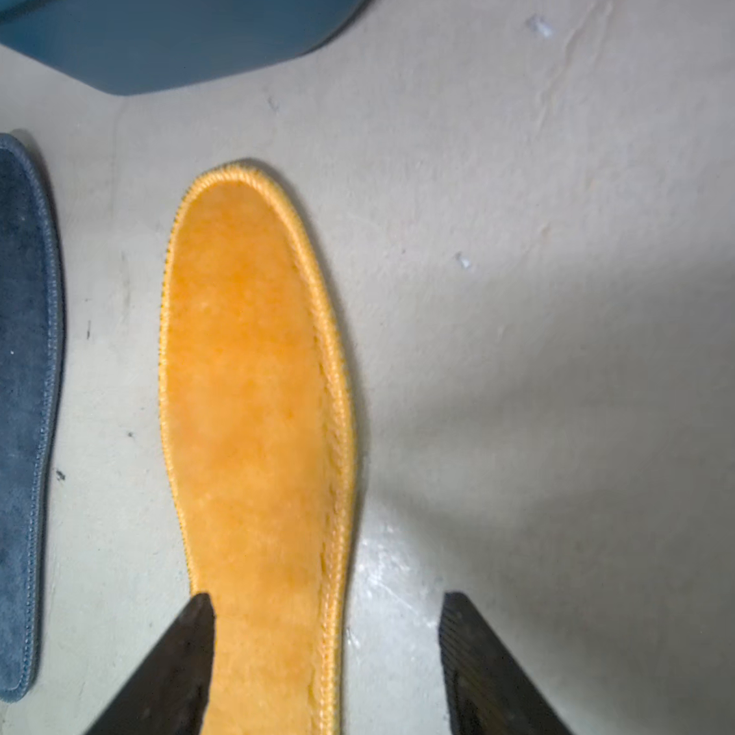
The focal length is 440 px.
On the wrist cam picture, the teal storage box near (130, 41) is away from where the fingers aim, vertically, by 4.5 inches up.
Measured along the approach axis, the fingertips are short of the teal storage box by 3.9 inches.
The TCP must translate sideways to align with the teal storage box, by 2.4 inches left.
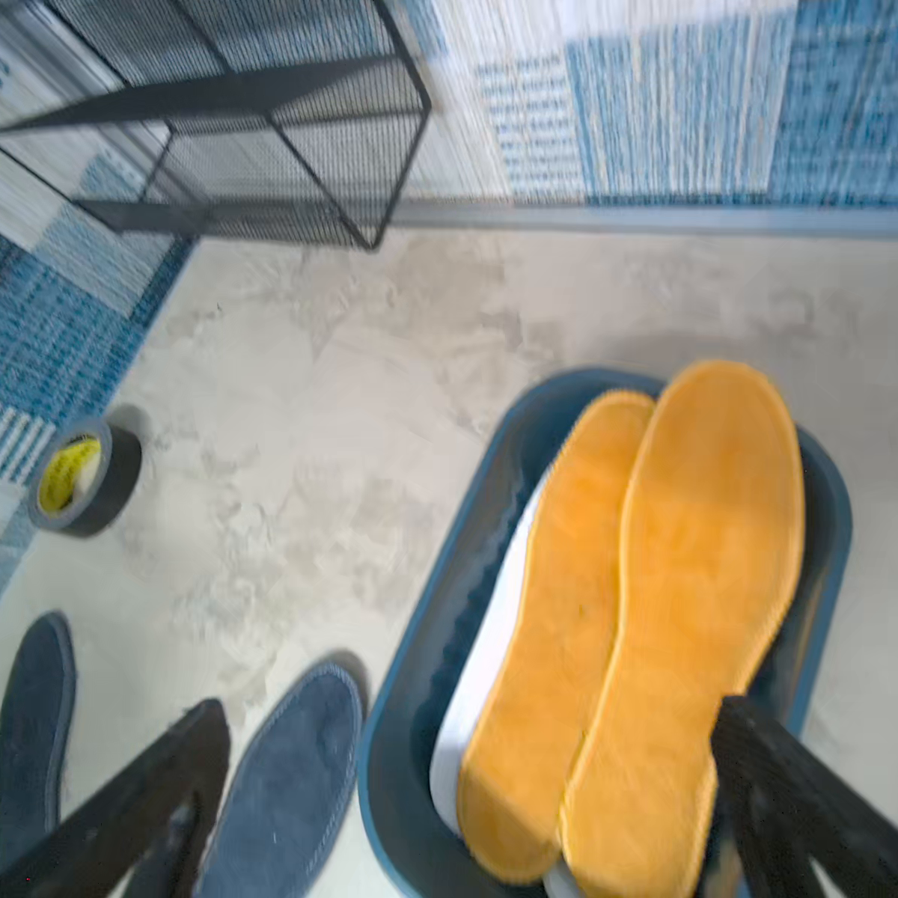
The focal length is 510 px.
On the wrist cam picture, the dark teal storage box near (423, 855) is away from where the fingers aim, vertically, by 7.0 inches down.
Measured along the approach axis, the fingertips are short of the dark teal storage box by 2.7 inches.
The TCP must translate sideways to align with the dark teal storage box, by 0.9 inches left.
